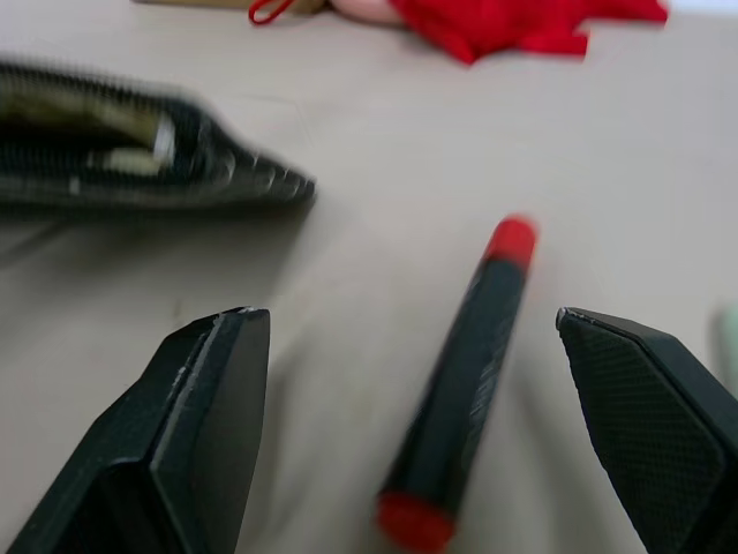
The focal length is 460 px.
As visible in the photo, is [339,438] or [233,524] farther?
[339,438]

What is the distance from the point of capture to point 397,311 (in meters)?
0.146

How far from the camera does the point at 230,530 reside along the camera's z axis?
0.223 ft

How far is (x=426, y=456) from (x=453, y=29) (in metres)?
0.330

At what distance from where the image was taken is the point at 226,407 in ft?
0.223

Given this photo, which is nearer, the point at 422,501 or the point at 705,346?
the point at 422,501

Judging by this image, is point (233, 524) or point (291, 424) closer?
point (233, 524)

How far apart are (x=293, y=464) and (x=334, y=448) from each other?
0.035ft

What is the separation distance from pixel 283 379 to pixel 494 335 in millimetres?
58

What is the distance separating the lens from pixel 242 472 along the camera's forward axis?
0.241 ft

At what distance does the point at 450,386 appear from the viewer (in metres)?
0.110

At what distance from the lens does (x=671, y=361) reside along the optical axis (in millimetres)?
69

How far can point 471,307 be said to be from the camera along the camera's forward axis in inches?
5.10

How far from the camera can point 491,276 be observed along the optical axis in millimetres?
138

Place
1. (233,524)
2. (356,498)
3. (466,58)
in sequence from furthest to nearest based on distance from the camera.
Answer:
(466,58), (356,498), (233,524)

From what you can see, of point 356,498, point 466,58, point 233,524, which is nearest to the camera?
point 233,524

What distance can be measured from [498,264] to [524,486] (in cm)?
6.3

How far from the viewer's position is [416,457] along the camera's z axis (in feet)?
0.322

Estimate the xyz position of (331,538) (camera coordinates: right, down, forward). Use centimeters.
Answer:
(-0.7, 5.6, 9.7)

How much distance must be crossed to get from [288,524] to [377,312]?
67 mm

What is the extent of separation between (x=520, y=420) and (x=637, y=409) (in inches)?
2.05

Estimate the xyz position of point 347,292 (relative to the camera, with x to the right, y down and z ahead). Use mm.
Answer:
(-5, 5, 150)

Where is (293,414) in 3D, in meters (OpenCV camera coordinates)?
(-0.018, 0.035, 0.117)
